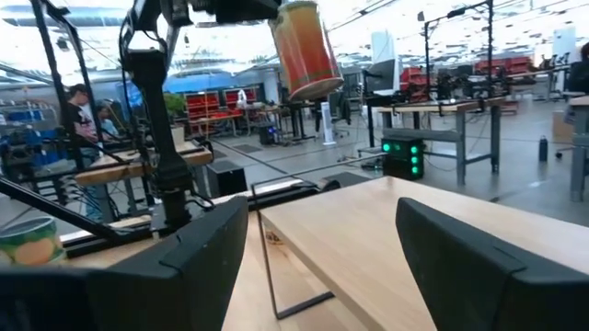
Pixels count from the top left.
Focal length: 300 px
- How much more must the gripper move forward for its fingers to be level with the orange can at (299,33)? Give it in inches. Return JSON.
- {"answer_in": 10.6}
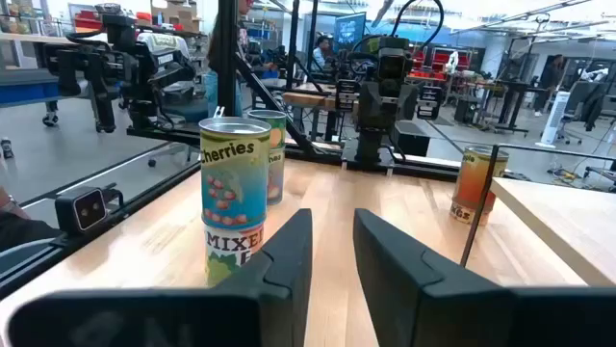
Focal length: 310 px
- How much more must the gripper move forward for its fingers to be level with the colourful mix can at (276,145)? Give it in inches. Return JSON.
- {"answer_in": 15.6}
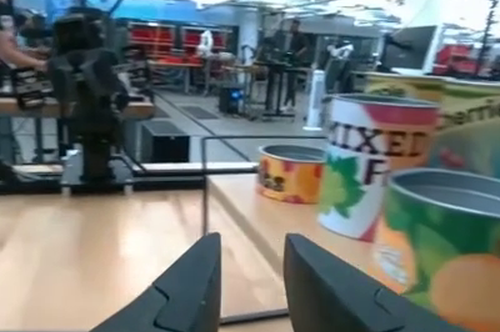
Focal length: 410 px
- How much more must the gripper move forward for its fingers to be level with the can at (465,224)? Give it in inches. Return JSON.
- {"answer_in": 1.3}
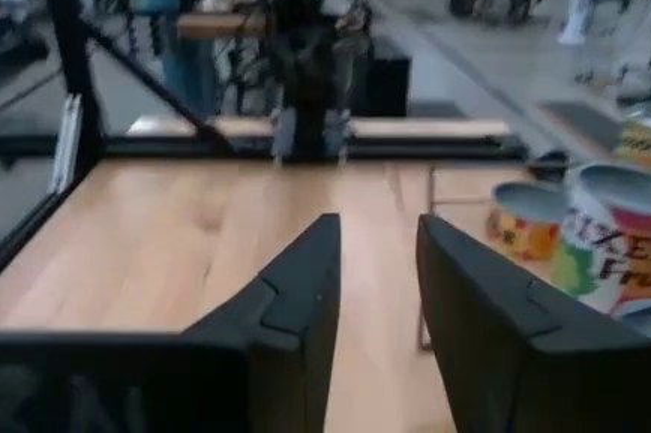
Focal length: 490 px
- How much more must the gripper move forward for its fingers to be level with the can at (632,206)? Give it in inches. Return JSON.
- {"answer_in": 5.6}
